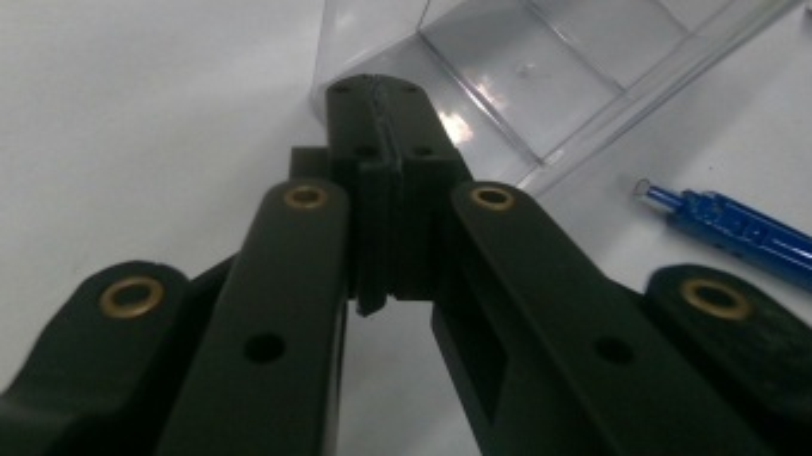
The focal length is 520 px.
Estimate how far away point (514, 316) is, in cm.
6.1
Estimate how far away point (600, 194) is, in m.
0.14
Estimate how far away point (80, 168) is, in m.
0.12
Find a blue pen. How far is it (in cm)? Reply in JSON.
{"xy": [708, 216], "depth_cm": 13.5}
